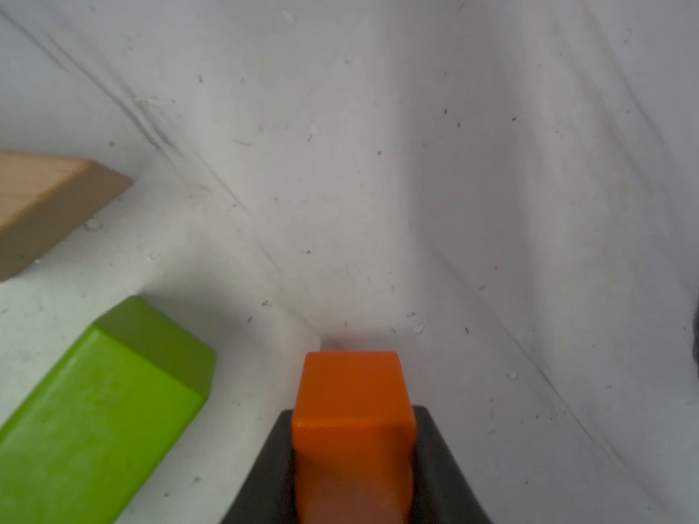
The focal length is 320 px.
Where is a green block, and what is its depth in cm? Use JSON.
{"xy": [70, 434], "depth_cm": 6.8}
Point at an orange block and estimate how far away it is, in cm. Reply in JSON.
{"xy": [351, 396], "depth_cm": 8.3}
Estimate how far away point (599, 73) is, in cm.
15.2
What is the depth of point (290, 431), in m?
0.084
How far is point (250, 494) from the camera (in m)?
0.065
